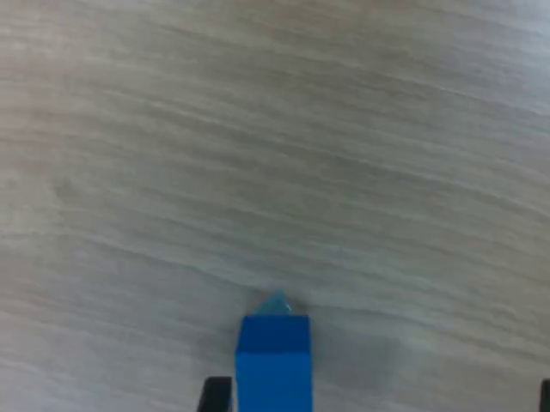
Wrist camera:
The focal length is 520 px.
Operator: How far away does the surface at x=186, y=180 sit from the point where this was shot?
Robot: About 18.7 cm
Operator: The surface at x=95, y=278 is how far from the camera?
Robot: About 19.9 cm
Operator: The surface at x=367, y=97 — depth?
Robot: About 17.7 cm
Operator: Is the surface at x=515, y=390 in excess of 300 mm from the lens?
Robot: No
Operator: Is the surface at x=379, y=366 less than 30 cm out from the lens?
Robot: Yes
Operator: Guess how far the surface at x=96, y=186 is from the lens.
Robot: About 18.9 cm
